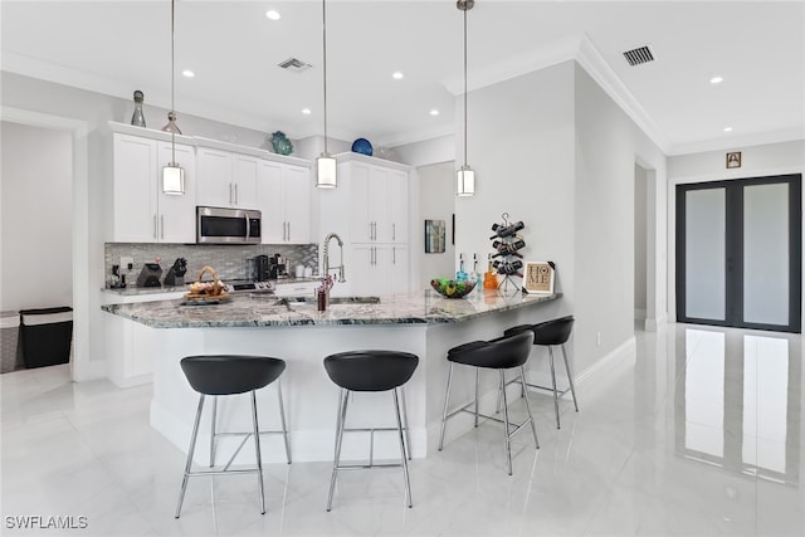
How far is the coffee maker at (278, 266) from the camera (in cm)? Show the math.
Edge pixels: (278, 253), (278, 279)
Physical size: about 33.6 cm
Size in the image = 279 - 253 = 26 px
Focal length: about 450 px
Distance from the camera = focal length * physical size / size in the image = 450 * 33.6 / 26 = 581.5 cm
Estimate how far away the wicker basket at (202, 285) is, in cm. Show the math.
Edge pixels: (184, 295), (228, 295)
Physical size: about 30.0 cm
Size in the image = 228 - 184 = 44 px
Distance from the camera = focal length * physical size / size in the image = 450 * 30.0 / 44 = 306.8 cm
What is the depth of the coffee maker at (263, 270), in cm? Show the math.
Edge pixels: (261, 254), (263, 281)
Physical size: about 34.1 cm
Size in the image = sqrt((263 - 261)^2 + (281 - 254)^2) = 27 px
Distance from the camera = focal length * physical size / size in the image = 450 * 34.1 / 27 = 568.3 cm
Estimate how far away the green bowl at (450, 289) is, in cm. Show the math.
Edge pixels: (430, 282), (475, 287)
Physical size: about 34.3 cm
Size in the image = sqrt((475 - 430)^2 + (287 - 282)^2) = 45 px
Distance from the camera = focal length * physical size / size in the image = 450 * 34.3 / 45 = 343.0 cm
